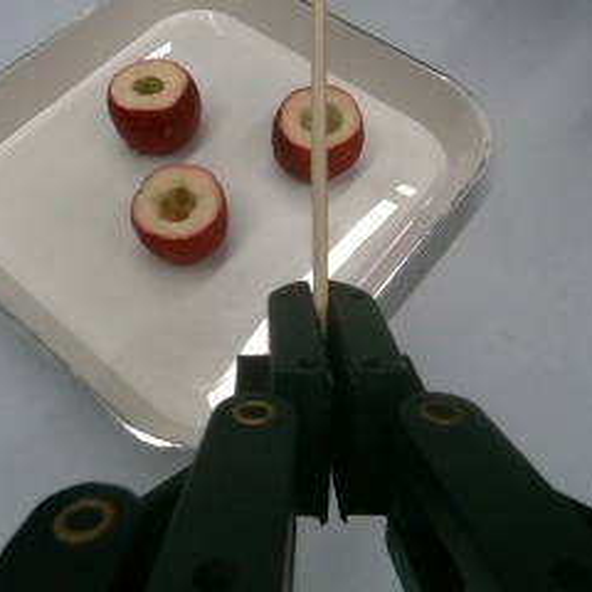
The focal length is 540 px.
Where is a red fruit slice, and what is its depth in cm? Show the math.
Position in the image: (178, 210)
Endpoints: (178, 166), (178, 262)
Span in the image = 262 - 166 = 96 px
Real span: about 3.0 cm
Depth = focal length * real span / span in the image = 540 * 3.0 / 96 = 16.9 cm
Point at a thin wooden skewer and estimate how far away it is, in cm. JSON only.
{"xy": [321, 297], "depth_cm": 9.7}
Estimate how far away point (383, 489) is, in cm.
7.7
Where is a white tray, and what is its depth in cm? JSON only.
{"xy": [20, 178], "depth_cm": 18.7}
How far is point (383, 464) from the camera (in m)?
0.076
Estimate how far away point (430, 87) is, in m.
0.183
